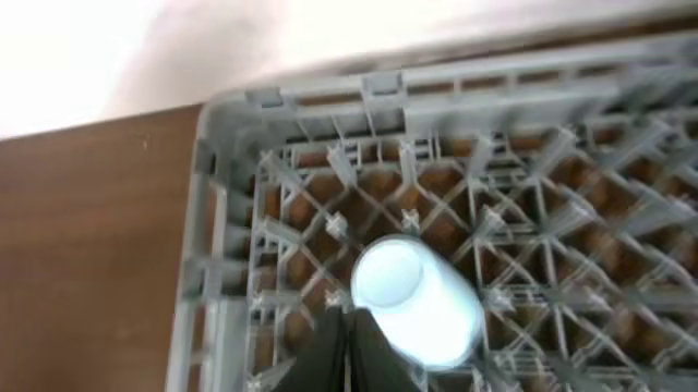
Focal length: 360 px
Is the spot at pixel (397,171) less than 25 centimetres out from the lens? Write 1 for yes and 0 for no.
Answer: 0
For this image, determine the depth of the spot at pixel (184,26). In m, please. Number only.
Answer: 0.32
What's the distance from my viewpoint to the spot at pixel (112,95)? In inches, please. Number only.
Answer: 16
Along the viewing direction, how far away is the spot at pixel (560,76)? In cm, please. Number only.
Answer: 27
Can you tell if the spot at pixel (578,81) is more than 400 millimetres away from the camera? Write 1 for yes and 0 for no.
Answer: 0
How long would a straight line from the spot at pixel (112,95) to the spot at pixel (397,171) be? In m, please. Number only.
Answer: 0.35
